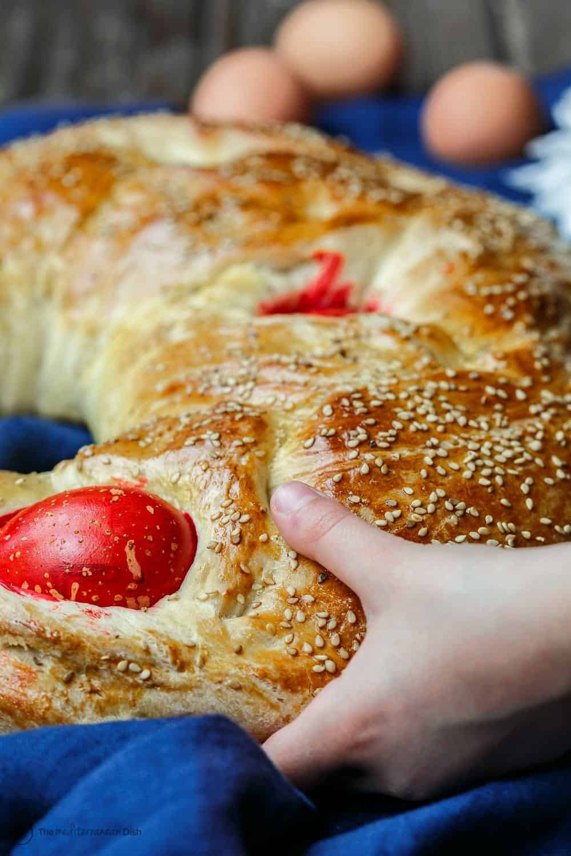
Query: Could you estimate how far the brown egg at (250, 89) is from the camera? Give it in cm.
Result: About 66.2 cm
